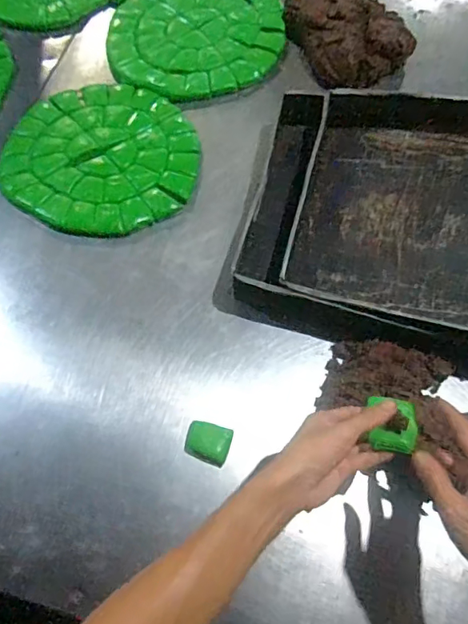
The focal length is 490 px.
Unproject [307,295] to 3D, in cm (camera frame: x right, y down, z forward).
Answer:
(9.5, -2.0, 63.9)

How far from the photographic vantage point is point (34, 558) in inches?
21.29

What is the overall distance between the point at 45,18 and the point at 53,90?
19.4 centimetres

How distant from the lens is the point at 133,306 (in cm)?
68.2

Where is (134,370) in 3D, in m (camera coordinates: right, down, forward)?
(-0.133, 0.079, 0.641)

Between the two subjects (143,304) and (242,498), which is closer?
(242,498)

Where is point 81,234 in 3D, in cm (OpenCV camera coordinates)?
(-23.5, -11.8, 74.2)

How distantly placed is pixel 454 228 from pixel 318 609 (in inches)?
21.57

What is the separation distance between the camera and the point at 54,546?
54.8 centimetres

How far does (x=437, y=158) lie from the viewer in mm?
787

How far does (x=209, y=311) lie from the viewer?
2.254ft

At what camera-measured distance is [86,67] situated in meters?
0.911

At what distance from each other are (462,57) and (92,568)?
3.415 ft

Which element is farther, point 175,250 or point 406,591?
point 175,250

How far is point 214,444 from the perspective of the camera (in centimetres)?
59.0

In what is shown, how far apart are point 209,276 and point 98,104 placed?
405 millimetres

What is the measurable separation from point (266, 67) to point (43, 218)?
1.587 feet

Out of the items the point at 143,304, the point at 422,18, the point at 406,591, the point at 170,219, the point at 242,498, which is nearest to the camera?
the point at 242,498

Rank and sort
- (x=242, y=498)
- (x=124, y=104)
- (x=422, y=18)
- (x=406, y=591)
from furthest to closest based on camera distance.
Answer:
1. (x=422, y=18)
2. (x=124, y=104)
3. (x=406, y=591)
4. (x=242, y=498)

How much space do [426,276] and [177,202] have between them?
38.7 cm

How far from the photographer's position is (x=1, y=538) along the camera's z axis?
54.5cm

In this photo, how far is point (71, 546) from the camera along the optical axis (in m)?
0.549
